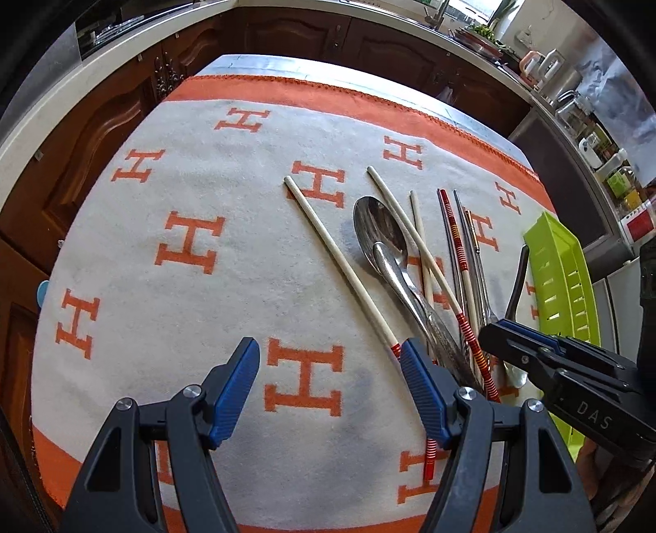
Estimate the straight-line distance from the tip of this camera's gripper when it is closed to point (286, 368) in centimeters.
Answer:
3.2

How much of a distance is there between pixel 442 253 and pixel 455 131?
25.2 cm

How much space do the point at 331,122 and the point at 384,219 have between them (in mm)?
148

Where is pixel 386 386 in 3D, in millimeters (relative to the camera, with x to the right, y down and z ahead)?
(39, 70, 149)

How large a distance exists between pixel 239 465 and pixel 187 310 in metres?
0.101

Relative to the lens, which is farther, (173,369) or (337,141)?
(337,141)

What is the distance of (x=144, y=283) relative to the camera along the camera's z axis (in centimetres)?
13.8

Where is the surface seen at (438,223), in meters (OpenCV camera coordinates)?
(0.103, -0.051, 0.213)

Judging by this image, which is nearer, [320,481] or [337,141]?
[320,481]

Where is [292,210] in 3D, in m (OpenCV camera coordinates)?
(-0.026, -0.051, 0.183)

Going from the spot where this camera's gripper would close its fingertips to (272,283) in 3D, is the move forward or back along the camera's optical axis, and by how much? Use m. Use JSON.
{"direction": "forward", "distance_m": 0.028}

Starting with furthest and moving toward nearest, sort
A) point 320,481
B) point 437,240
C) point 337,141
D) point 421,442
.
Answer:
point 337,141
point 437,240
point 421,442
point 320,481

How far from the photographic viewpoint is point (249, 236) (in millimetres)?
167

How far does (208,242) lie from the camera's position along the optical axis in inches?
6.27

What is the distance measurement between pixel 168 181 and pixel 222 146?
59 mm

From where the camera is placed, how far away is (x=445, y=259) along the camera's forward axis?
0.652 feet

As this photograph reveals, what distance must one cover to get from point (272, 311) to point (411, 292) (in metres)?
0.096

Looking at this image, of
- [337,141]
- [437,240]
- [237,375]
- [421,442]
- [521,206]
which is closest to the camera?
[237,375]

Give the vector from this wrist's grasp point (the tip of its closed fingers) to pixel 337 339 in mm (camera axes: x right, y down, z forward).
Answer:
(7, 3, 24)

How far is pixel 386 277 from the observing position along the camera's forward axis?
0.564ft

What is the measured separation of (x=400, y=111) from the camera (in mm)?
283

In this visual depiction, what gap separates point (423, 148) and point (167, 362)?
32.1 cm

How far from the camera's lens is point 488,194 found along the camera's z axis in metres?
0.259

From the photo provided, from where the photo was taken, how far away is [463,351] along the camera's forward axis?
0.168 m

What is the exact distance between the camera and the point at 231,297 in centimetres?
15.0

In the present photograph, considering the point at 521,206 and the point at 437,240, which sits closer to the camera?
the point at 437,240

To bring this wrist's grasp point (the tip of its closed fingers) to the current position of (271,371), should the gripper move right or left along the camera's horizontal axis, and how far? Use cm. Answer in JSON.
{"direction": "left", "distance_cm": 3.2}
